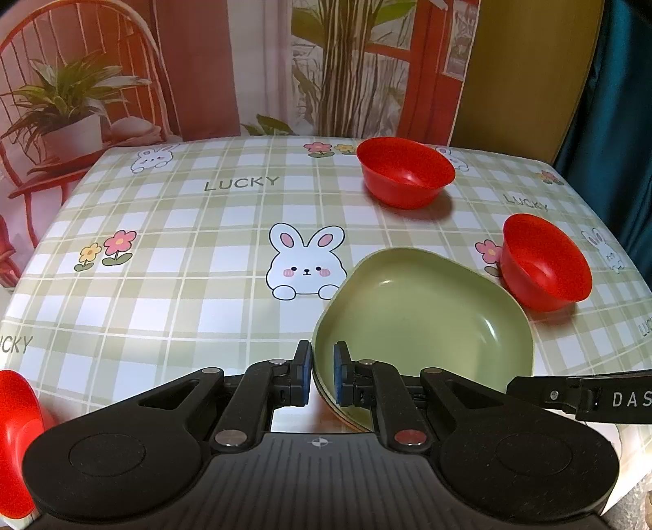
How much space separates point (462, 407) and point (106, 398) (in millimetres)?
222

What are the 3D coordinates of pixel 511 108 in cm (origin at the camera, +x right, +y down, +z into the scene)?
(34.7, -30.0, 43.1)

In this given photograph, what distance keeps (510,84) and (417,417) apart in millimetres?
579

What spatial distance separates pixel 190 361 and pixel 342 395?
139 millimetres

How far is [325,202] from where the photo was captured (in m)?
0.323

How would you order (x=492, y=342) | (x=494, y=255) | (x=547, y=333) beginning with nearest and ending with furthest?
(x=492, y=342) → (x=547, y=333) → (x=494, y=255)

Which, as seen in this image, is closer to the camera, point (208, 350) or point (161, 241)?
point (208, 350)

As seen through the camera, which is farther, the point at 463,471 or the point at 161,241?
the point at 161,241

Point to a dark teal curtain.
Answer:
(611, 102)

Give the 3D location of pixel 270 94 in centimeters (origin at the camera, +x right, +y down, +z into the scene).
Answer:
(-8.4, -27.2, 41.6)

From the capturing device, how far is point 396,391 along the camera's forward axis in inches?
3.12

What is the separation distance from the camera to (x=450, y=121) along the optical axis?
1.507ft

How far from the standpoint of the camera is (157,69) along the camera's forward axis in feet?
1.104

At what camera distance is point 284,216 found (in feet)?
0.987

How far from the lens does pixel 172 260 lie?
25.2cm

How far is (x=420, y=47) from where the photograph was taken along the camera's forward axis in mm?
356

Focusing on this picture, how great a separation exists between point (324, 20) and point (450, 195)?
0.301 m

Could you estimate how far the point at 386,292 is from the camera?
0.663 feet
